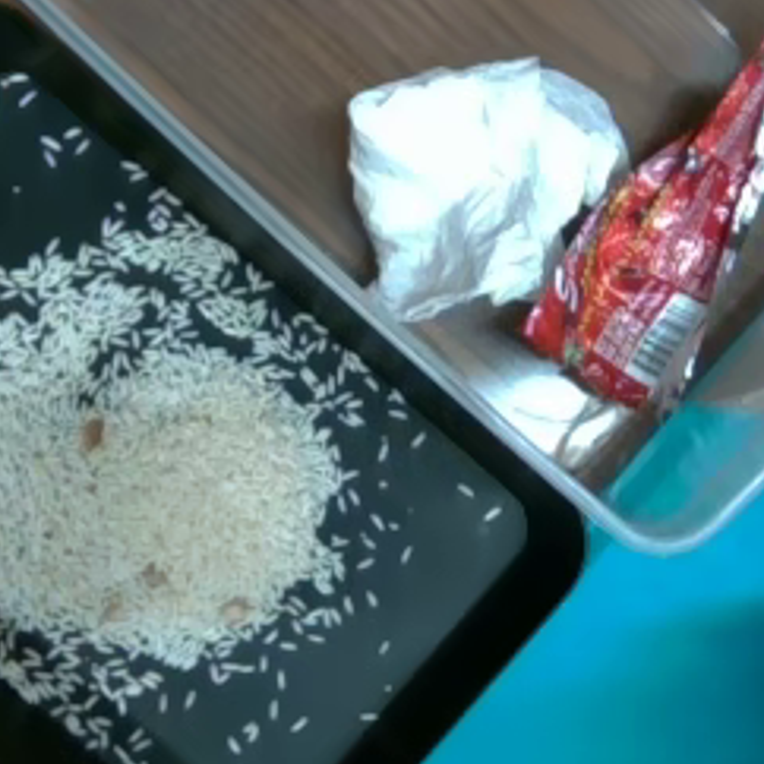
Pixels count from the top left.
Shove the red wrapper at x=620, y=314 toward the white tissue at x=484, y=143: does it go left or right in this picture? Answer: left
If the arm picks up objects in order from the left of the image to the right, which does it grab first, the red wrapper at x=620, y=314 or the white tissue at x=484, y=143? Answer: the white tissue
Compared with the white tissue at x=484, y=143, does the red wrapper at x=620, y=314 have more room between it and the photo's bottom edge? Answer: no
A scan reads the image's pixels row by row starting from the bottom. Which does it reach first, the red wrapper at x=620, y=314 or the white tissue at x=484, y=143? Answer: the red wrapper
